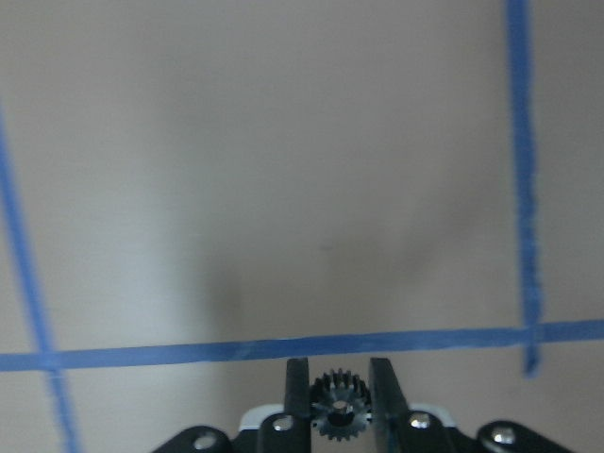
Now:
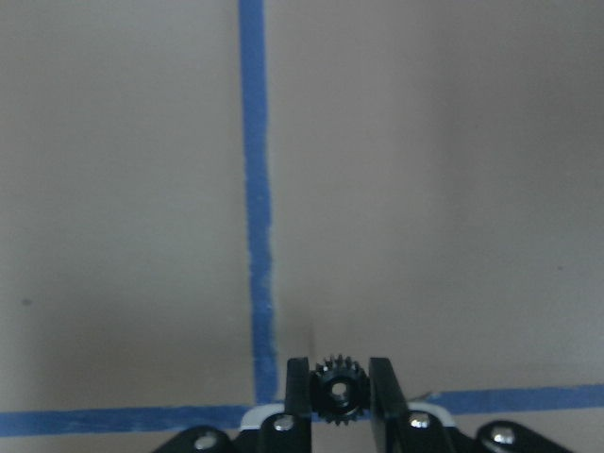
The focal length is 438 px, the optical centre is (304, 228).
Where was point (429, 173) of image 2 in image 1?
out of view
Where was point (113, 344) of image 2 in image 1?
out of view
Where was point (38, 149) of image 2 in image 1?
out of view
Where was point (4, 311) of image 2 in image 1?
out of view
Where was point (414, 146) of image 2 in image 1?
out of view
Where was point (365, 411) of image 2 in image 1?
on the gripper
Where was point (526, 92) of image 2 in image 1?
out of view
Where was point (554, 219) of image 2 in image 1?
out of view
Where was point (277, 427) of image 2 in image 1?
on the gripper
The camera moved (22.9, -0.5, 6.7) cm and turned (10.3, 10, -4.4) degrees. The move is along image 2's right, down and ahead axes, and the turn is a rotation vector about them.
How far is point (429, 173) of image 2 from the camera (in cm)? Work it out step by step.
In image 1: out of view, so can't triangulate
Depth by eye: about 17.8 cm
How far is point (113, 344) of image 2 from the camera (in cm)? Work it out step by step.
In image 1: out of view, so can't triangulate
Depth by eye: about 17.5 cm
